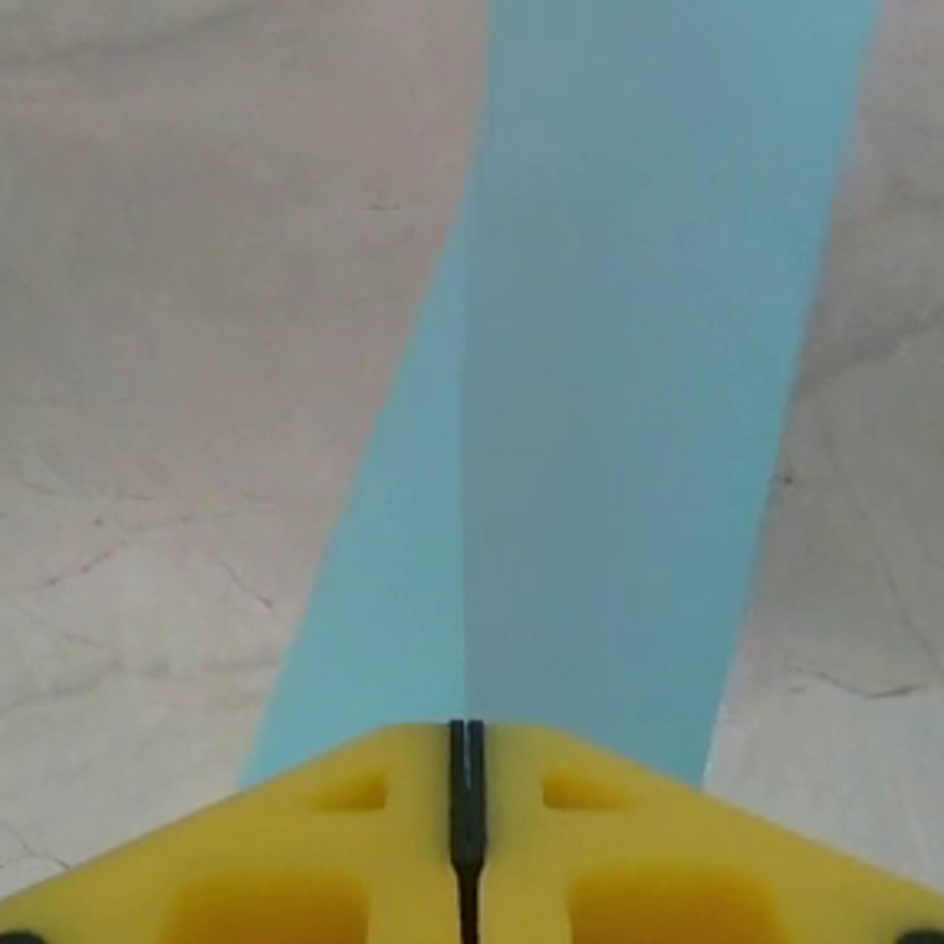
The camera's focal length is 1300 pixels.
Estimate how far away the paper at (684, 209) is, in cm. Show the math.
True span ≈ 9.3 cm
Opposite edges: (478, 156), (819, 244)
Span in pixels = √((819 - 478)² + (244 - 156)²) = 352 px
Distance from the camera = focal length × true span / span in pixels = 1300 × 9.3 / 352 = 34.3 cm
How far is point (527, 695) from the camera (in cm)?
30.8
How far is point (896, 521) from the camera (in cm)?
30.7
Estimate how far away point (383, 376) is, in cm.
33.4
